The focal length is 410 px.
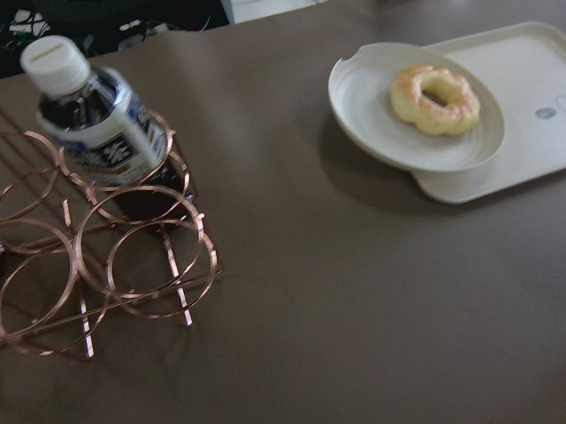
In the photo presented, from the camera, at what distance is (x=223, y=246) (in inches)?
16.70

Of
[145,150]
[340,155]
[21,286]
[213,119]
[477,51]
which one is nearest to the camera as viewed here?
[145,150]

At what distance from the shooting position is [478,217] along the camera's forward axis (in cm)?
44.9

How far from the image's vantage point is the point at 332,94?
1.594 feet

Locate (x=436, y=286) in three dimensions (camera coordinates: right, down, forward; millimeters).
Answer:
(151, 71, 406)

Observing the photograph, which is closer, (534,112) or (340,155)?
(340,155)

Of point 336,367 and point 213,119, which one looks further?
point 213,119

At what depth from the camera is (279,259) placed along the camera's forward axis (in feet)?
1.37

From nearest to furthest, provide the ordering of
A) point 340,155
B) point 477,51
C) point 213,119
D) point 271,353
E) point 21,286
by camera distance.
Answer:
point 271,353 < point 21,286 < point 340,155 < point 213,119 < point 477,51

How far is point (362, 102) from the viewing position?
506 mm

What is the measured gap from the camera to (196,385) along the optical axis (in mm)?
353

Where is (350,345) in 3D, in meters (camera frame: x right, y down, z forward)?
(0.061, 0.120, 0.374)

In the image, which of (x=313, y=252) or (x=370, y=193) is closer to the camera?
(x=313, y=252)

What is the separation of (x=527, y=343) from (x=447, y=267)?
3.80 inches

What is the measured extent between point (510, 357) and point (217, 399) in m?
0.27

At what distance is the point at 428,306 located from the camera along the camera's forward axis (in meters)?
0.40

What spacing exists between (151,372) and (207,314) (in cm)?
6.7

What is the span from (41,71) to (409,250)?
355 mm

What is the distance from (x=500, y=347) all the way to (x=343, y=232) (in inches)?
7.08

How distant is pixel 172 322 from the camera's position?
0.38 meters

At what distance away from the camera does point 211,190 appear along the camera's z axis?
0.46 meters

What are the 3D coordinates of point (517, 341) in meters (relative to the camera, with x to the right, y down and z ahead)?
(0.217, 0.118, 0.380)

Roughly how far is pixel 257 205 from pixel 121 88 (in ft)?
0.62
